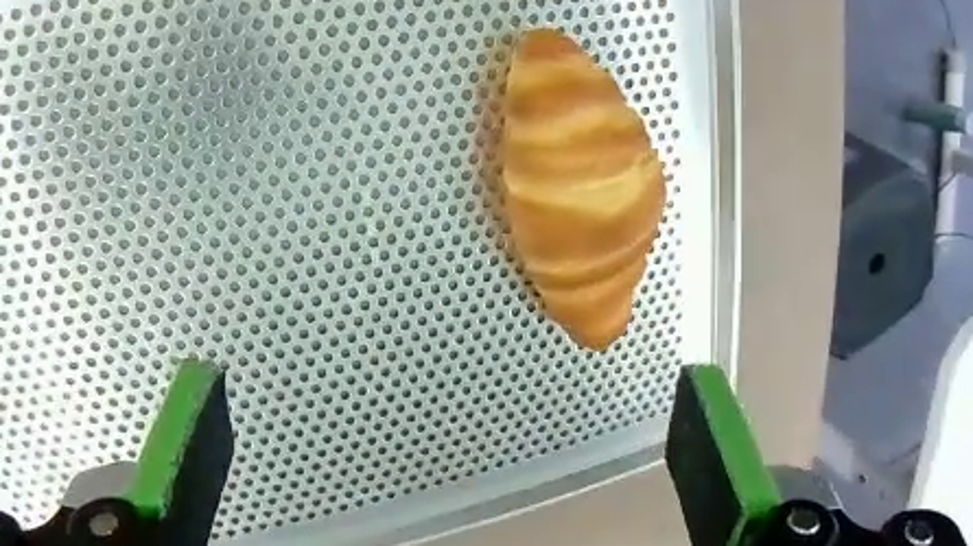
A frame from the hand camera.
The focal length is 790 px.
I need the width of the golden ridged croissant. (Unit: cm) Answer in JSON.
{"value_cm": 6.6}
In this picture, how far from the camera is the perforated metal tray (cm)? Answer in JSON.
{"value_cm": 29.2}
